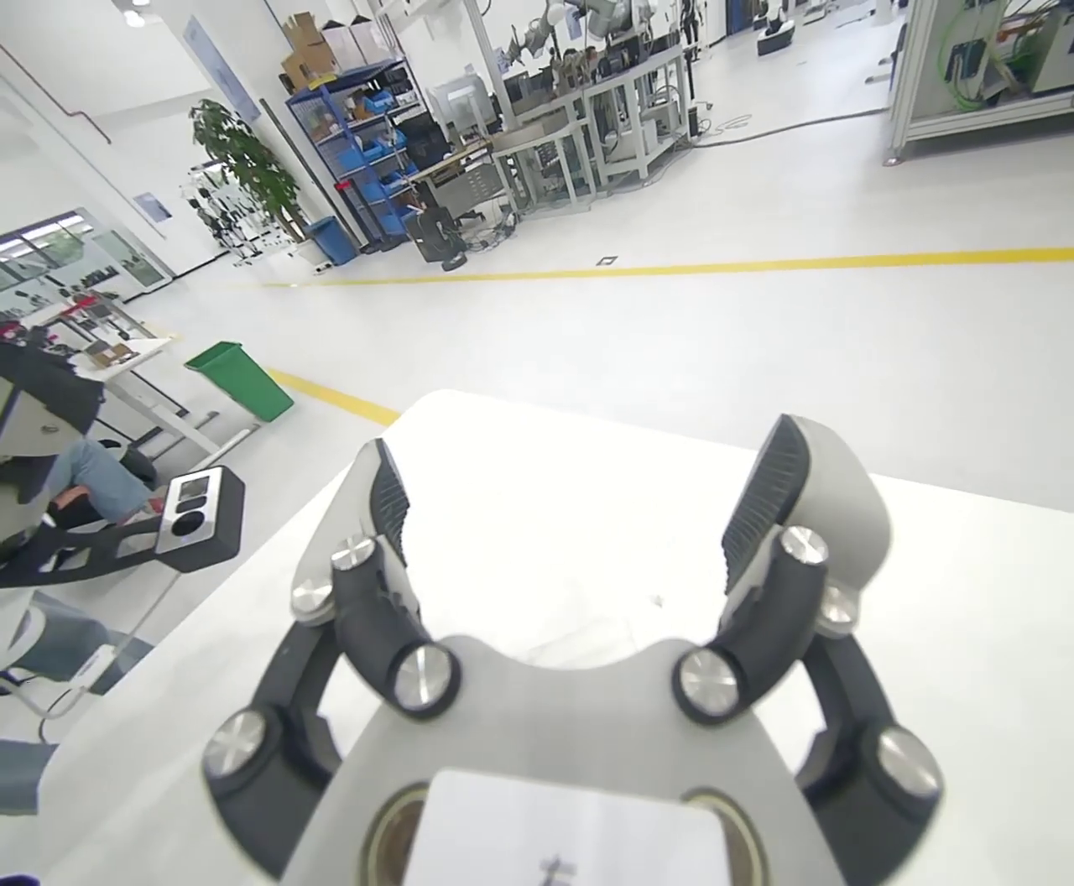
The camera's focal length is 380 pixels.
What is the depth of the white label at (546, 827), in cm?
4.4
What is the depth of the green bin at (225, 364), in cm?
216.2
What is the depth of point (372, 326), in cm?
304.0
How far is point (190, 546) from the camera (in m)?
0.26
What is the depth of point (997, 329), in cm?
119.6
